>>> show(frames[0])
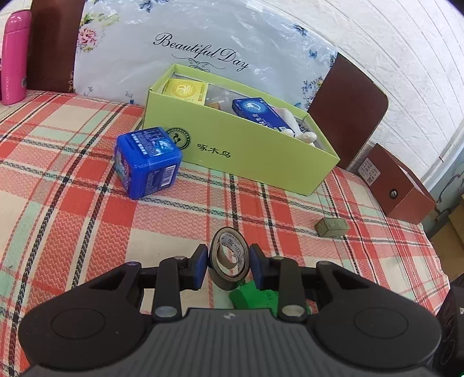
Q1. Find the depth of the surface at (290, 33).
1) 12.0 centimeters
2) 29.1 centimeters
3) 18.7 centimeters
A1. 2

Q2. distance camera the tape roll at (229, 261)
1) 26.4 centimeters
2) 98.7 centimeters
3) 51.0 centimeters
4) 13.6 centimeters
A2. 4

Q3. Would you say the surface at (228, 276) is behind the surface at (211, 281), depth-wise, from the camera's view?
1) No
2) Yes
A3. 1

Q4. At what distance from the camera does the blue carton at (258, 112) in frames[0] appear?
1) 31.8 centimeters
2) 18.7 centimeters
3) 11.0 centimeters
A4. 1

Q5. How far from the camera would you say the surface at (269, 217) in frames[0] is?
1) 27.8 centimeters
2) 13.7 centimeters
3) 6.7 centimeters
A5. 1

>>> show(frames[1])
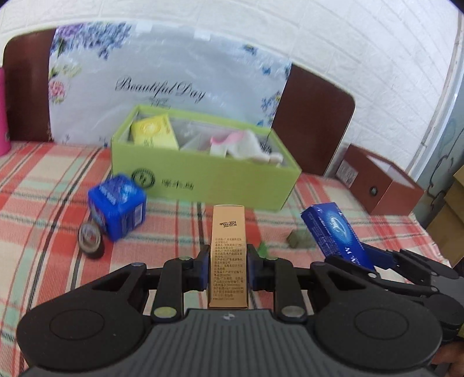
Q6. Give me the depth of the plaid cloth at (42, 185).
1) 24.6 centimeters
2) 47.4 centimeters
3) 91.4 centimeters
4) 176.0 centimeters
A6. 1

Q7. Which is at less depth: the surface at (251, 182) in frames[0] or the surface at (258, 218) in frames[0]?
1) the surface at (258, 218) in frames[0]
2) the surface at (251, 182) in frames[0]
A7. 1

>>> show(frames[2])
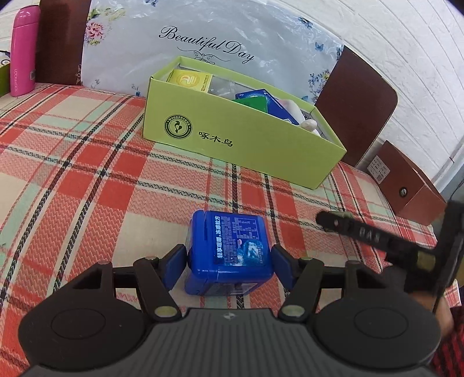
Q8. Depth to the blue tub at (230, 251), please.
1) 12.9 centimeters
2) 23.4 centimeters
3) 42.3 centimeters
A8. 1

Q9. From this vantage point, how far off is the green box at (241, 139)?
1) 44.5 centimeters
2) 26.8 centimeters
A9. 2

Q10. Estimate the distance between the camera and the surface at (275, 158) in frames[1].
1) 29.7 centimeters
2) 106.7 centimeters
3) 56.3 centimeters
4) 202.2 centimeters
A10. 1

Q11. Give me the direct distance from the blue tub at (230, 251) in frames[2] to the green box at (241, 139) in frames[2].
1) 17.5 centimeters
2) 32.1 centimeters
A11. 1

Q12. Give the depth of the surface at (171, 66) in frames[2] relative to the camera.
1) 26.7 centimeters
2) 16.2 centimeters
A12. 1

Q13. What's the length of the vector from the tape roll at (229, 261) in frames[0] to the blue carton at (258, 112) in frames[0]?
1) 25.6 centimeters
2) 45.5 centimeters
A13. 1

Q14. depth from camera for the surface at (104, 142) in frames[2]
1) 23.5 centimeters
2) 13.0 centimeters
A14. 1

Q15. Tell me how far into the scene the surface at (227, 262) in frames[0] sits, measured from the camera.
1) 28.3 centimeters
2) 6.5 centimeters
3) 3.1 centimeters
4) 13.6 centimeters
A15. 4

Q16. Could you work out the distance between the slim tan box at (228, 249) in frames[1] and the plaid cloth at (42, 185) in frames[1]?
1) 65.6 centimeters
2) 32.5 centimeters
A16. 2

